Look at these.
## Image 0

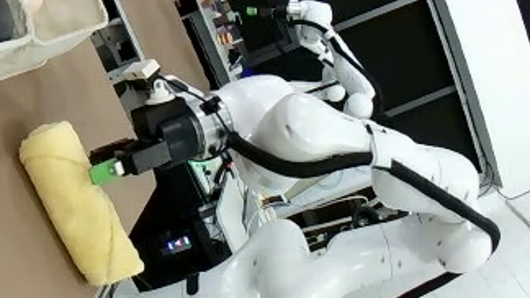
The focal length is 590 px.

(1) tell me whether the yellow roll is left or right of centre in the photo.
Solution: left
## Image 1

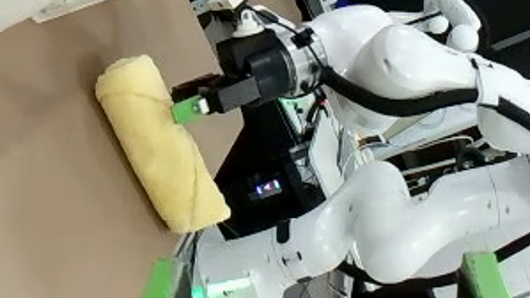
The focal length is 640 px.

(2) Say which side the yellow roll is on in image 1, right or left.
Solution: left
